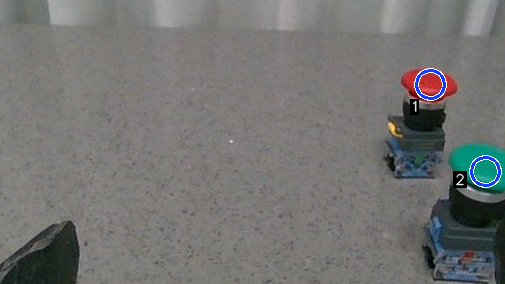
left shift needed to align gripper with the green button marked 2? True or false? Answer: false
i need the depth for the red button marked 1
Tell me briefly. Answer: Depth: 34.3 centimeters.
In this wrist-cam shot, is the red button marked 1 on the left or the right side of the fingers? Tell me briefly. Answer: Should be right.
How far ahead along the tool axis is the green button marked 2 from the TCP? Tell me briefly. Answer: About 12.9 centimeters along the axis.
